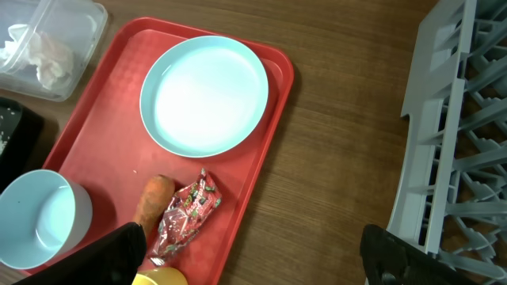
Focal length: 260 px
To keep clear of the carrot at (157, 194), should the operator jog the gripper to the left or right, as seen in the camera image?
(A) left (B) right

(B)

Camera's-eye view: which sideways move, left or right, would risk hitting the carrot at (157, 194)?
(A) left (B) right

(A)

